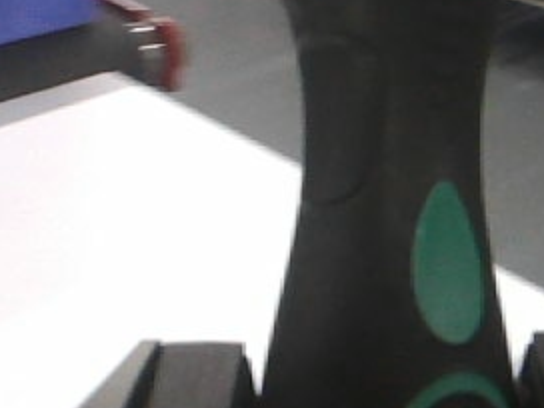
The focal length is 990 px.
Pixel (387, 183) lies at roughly 10.4 centimetres from the camera.
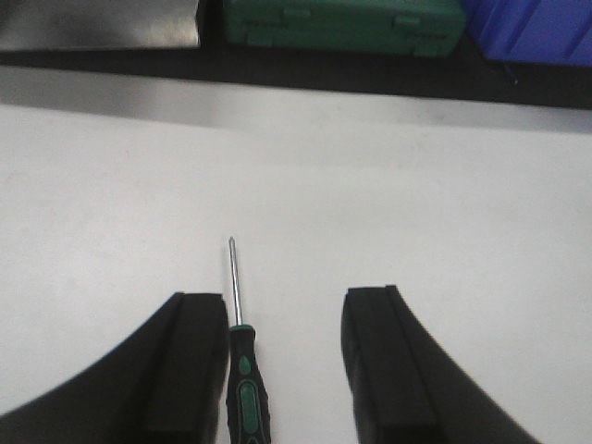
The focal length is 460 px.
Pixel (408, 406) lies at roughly 7.0 centimetres from the camera.
